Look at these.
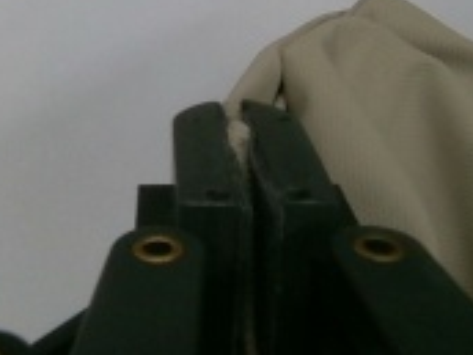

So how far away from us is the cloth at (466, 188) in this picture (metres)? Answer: 0.169
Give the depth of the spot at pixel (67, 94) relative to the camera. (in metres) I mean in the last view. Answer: 0.310
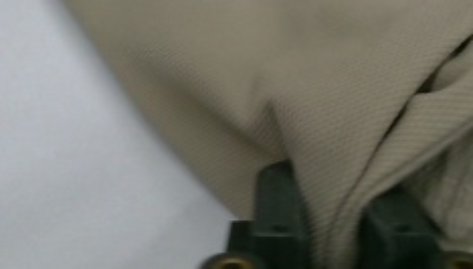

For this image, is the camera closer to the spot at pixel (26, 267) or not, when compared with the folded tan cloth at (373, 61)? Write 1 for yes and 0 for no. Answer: 0
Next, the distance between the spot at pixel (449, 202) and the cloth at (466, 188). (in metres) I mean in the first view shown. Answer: 0.006
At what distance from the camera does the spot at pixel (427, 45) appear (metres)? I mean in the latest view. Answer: 0.085
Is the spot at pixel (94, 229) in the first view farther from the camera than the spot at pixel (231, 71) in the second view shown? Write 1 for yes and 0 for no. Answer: 1
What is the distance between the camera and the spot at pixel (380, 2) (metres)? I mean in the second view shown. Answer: 0.102
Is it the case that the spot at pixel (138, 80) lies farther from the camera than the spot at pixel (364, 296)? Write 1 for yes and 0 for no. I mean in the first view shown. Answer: 1
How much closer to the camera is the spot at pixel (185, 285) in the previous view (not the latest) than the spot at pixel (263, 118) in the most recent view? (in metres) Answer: 0.032
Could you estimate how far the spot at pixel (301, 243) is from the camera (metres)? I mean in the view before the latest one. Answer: 0.080
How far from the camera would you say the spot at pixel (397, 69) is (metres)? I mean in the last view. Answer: 0.085
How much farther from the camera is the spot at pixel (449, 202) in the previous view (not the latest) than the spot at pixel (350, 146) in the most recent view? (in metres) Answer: 0.089
